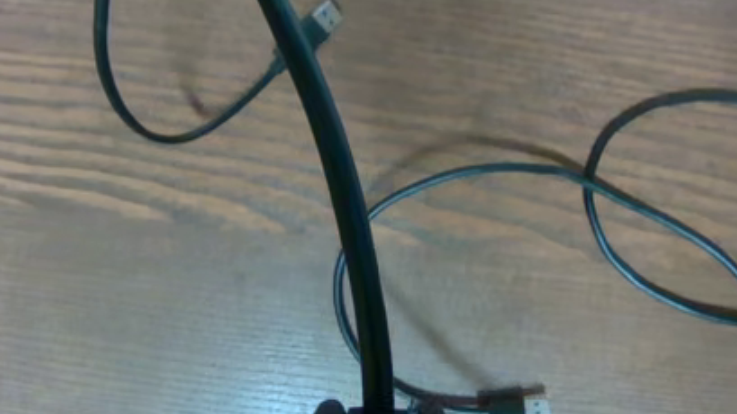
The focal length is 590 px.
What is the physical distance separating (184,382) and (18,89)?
179 millimetres

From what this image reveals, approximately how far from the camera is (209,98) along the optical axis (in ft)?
1.028

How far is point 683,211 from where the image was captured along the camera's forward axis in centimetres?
30.7

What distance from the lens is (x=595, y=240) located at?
306 millimetres

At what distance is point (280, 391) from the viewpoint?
30.3 centimetres

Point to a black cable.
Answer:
(341, 189)

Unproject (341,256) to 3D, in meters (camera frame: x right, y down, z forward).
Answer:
(-0.014, 0.026, 0.305)

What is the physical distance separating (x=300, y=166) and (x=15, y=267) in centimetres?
15.9

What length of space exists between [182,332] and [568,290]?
0.204 meters

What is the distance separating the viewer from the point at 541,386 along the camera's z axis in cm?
30.2

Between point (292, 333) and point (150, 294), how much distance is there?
77mm

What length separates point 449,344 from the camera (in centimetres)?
30.4

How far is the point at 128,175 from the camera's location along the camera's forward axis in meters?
0.311

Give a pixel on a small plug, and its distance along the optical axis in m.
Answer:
[525, 411], 0.300 m

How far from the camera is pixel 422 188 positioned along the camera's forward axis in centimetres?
30.9

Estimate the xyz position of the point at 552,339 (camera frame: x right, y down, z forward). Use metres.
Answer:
(0.097, 0.070, 0.303)
